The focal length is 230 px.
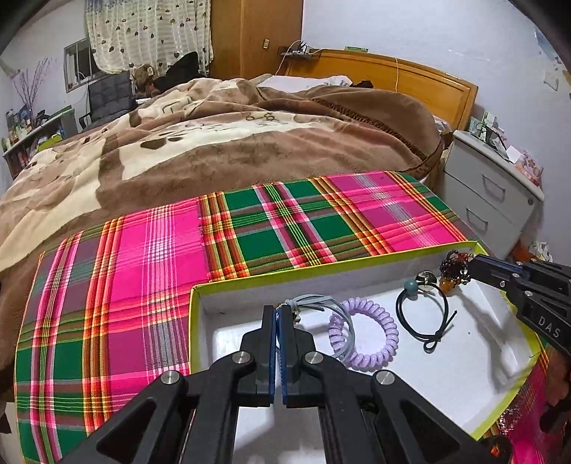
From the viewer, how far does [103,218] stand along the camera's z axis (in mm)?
324

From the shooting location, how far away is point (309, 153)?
518mm

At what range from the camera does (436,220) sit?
0.869 feet

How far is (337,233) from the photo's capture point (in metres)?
0.226

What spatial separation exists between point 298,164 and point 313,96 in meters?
0.604

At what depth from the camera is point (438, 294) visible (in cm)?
17.1

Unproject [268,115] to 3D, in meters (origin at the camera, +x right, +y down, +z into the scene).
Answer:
(-0.061, -0.434, 0.768)

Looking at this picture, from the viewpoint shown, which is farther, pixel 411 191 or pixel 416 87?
pixel 416 87

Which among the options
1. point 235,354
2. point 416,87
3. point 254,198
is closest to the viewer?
point 235,354

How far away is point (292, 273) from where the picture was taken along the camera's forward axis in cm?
14.6

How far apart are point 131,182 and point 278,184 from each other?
33.1 centimetres

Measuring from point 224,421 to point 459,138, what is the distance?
897 mm

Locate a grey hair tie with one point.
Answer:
(321, 303)

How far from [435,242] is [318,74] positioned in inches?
66.12

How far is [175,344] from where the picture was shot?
0.429 ft

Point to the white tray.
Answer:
(479, 346)

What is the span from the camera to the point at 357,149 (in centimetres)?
55.3

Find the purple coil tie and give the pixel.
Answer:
(363, 338)

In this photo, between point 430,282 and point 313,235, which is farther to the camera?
point 313,235

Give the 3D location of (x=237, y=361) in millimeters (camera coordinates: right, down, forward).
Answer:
(-17, 45, 70)
